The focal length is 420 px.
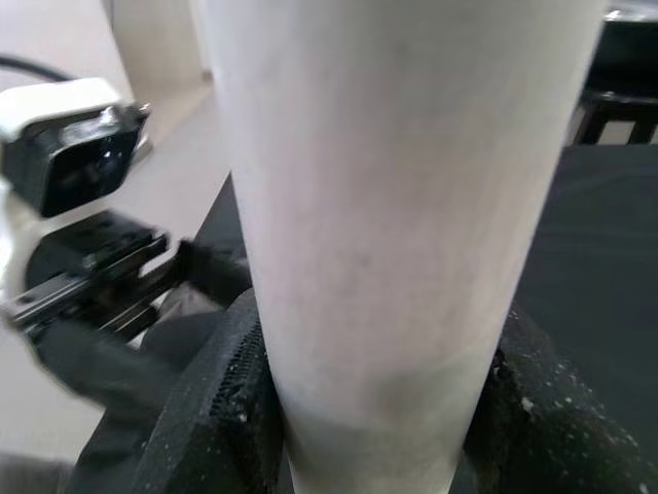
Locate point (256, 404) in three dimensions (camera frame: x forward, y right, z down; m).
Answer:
(0.060, -0.010, 0.023)

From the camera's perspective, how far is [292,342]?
0.06 metres

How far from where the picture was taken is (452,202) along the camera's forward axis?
47 millimetres

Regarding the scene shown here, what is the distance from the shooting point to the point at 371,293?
0.164 feet

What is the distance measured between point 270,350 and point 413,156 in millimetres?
34

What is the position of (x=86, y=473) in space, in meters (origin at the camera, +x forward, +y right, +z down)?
(0.203, -0.117, 0.113)

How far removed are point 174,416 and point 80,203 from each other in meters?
0.14

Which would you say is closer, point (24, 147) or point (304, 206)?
point (304, 206)

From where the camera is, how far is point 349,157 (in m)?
0.05

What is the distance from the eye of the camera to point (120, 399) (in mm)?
132

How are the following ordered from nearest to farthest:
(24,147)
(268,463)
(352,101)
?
1. (352,101)
2. (268,463)
3. (24,147)

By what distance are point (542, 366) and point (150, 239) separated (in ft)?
0.56

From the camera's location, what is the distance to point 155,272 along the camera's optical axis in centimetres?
20.0

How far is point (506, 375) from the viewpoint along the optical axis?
0.06 metres

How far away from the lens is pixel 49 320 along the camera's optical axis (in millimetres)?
153

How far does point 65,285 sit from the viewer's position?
16.1 centimetres

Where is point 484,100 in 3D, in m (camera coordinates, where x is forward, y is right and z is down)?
(0.042, 0.016, -0.014)

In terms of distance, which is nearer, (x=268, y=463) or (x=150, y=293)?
(x=268, y=463)

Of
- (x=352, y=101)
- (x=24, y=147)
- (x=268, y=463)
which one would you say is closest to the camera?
(x=352, y=101)

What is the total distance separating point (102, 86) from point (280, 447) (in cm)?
15.8

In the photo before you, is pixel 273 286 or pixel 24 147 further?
pixel 24 147

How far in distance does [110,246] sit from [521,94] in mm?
174

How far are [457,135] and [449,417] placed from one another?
4.1 centimetres
